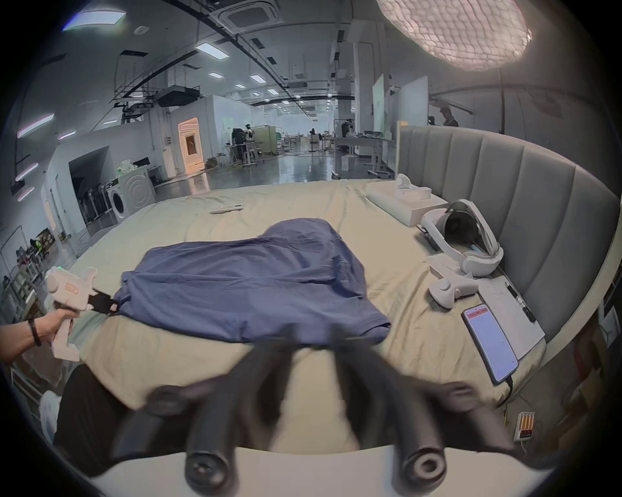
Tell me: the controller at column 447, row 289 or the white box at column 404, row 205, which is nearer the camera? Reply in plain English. The controller, it seems.
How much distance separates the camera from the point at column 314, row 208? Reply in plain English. 27.2 inches, roughly.
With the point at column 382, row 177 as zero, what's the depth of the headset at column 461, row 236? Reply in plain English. My estimate is -104.4 inches.
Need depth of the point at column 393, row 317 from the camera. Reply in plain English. Approximately 11.1 inches.
